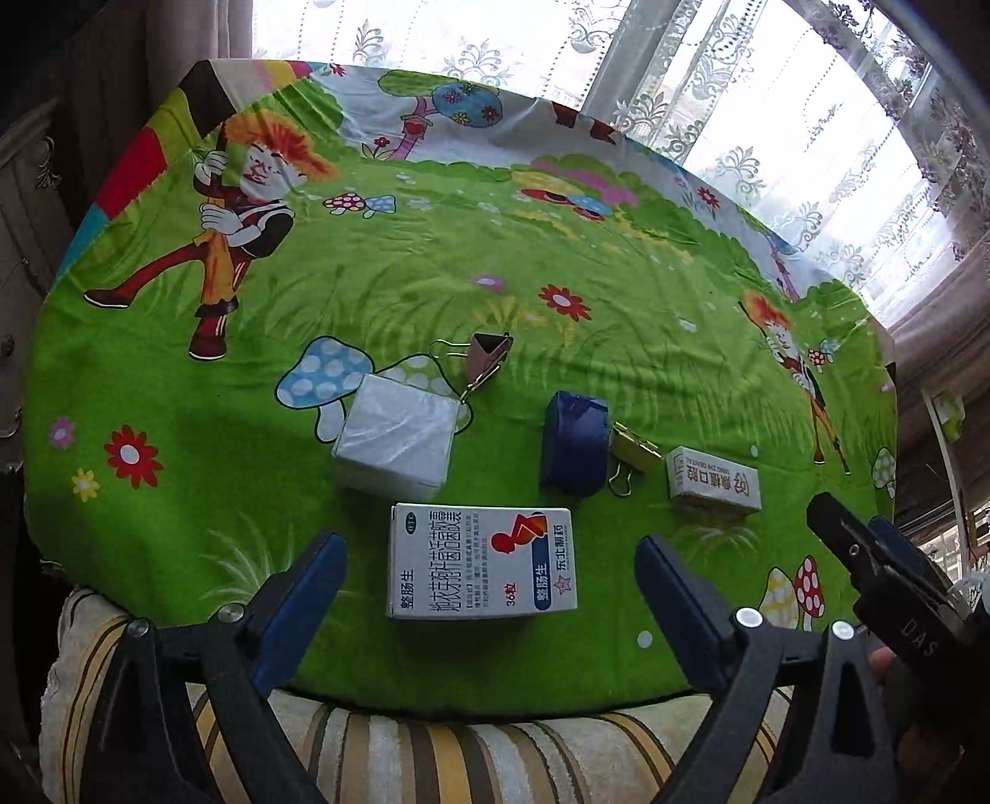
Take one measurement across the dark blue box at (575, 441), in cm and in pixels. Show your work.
Real size ≈ 5.2 cm
Edge pixels: (571, 495), (580, 394)
Size in pixels = √((580 − 571)² + (495 − 394)²) = 101 px
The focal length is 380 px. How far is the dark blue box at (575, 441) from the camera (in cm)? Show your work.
Depth = focal length × real size ÷ size in pixels = 380 × 5.2 ÷ 101 = 19.6 cm
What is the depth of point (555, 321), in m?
0.25
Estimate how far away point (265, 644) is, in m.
0.06
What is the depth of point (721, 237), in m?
0.43
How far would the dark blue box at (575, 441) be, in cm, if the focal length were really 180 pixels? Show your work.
Depth = focal length × real size ÷ size in pixels = 180 × 5.2 ÷ 101 = 9.3 cm
